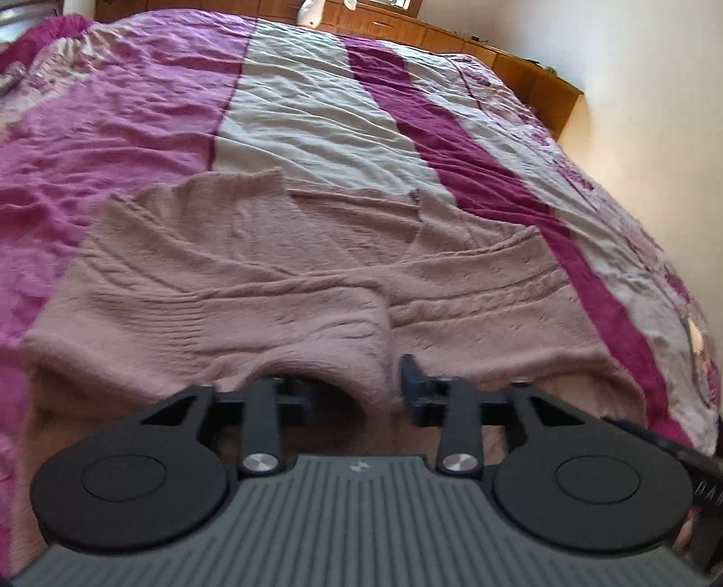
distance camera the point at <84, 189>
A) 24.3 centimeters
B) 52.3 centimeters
A) 24.3 centimeters
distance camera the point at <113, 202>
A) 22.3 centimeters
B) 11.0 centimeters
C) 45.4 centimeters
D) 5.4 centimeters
A) 22.3 centimeters
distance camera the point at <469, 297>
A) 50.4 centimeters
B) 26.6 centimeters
B) 26.6 centimeters
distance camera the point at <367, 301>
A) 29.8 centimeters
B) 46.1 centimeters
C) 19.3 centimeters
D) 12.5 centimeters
C) 19.3 centimeters
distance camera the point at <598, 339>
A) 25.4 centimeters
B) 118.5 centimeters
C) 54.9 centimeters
A) 25.4 centimeters
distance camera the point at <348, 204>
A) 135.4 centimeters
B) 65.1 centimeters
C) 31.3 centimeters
C) 31.3 centimeters
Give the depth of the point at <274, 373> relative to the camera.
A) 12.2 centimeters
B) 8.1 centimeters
A) 12.2 centimeters
